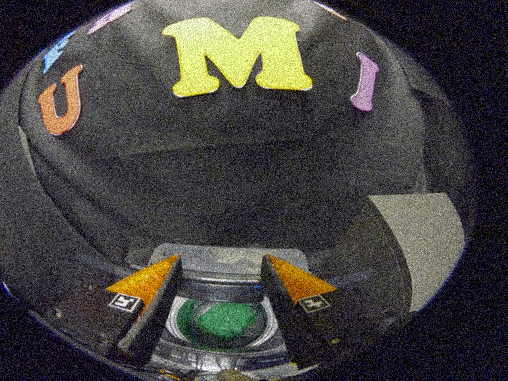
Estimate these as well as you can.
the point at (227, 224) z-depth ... 26.3 inches.
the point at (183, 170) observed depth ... 18.9 inches.
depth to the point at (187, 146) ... 17.1 inches.
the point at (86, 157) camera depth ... 14.1 inches.
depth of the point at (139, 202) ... 20.9 inches.
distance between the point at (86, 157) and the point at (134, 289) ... 24.1 inches.
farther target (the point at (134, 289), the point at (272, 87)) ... The point at (272, 87).
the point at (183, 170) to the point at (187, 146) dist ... 3.6 inches.
